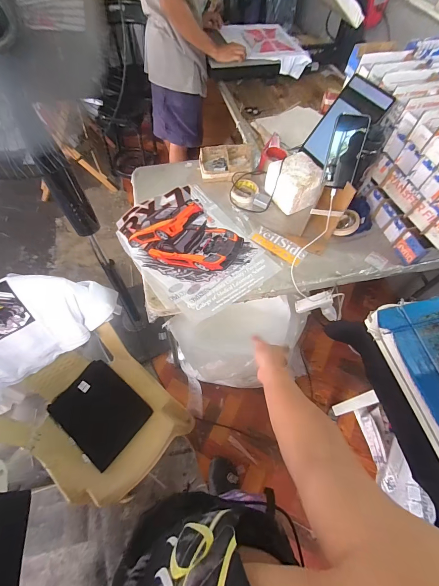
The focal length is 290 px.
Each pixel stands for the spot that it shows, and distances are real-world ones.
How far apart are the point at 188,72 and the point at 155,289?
1.144 meters

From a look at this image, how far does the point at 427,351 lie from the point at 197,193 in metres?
0.806

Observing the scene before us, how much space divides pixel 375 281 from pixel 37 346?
5.737 feet

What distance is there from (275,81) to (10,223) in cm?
193.7

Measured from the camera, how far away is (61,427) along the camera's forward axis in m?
0.906

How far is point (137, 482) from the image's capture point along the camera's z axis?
0.861 m

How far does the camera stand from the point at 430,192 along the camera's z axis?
2.502 ft

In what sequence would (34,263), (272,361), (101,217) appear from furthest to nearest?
(101,217)
(34,263)
(272,361)

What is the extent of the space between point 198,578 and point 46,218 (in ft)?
7.459

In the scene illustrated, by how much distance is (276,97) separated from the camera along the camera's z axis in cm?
141.5

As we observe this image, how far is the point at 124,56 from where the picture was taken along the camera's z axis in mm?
2178

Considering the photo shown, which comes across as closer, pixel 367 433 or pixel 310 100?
pixel 367 433

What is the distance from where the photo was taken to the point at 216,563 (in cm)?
25.3

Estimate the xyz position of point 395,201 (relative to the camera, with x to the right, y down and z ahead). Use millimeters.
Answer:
(556, -289, 902)

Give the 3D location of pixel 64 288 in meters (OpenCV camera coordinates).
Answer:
(-0.421, -0.011, 0.774)

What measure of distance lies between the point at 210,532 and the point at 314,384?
4.097 feet

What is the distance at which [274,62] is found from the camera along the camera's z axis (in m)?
1.350

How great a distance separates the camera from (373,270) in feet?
2.813

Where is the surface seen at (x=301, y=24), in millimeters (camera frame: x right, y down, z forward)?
(593, -1944, 2066)

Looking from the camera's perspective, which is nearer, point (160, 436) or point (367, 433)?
point (160, 436)

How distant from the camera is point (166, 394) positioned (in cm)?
97.4

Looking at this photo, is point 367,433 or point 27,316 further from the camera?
point 367,433

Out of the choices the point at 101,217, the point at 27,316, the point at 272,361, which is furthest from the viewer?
the point at 101,217
